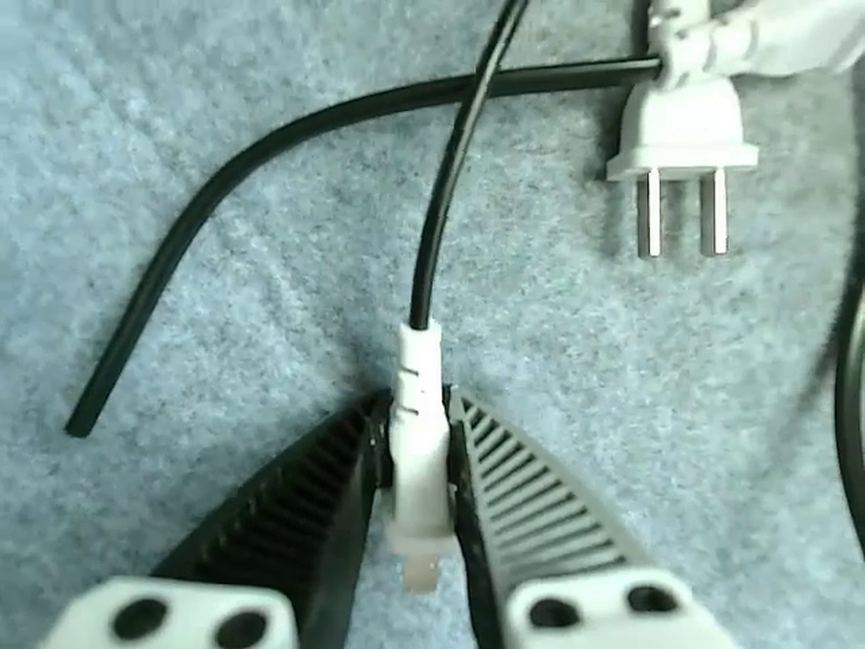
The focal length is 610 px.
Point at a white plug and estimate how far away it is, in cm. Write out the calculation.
Position in the image: (422, 523)
Opposite edges: (393, 458), (447, 455)
Apparent size = sqrt((447 - 393)**2 + (458 - 455)**2) = 54 px
True size ~ 1.0 cm
Distance = focal length * true size / apparent size = 610 * 1.0 / 54 = 11.3 cm
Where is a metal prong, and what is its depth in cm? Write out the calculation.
Position in the image: (712, 183)
Opposite edges: (713, 172), (715, 254)
Apparent size = sqrt((715 - 713)**2 + (254 - 172)**2) = 82 px
True size ~ 1.6 cm
Distance = focal length * true size / apparent size = 610 * 1.6 / 82 = 11.9 cm
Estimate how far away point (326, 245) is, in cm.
11.9
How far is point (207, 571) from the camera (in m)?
0.08
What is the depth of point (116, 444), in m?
0.12
